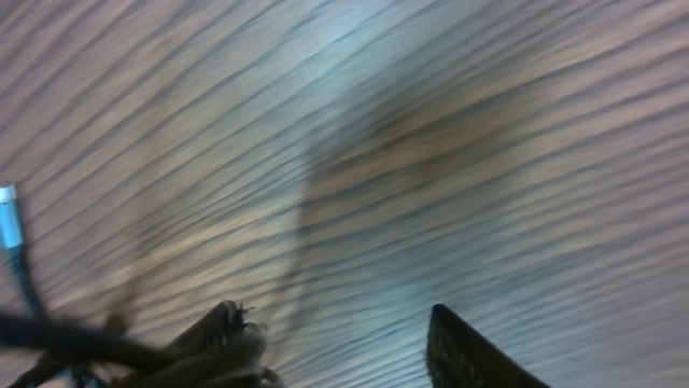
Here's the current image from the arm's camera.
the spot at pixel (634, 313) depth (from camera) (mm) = 135
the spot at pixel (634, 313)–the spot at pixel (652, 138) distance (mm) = 68
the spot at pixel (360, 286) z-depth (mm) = 148
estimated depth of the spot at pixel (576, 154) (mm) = 122
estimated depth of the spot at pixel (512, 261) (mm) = 136
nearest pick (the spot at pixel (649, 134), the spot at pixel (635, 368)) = spot at pixel (649, 134)
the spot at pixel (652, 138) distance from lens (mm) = 118
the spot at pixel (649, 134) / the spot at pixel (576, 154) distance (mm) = 23
